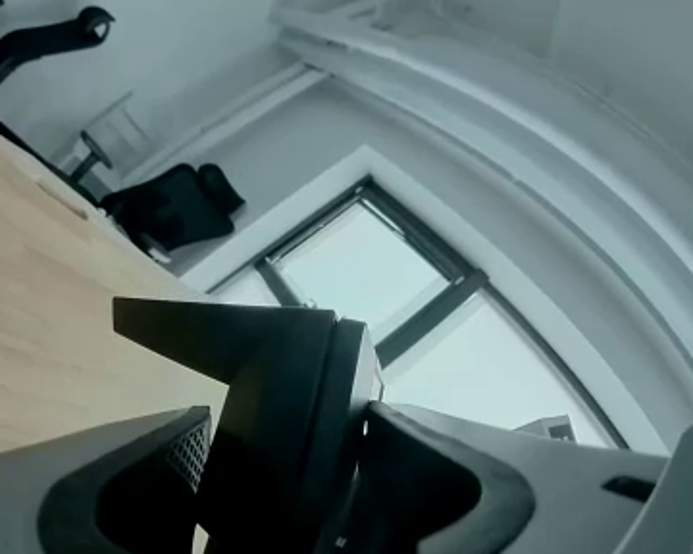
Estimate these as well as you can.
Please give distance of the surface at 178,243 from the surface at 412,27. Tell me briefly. They're about 7.7 ft apart.
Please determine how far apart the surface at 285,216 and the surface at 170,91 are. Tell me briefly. 3.9 ft or so.
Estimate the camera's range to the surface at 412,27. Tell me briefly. It's 6.2 ft away.
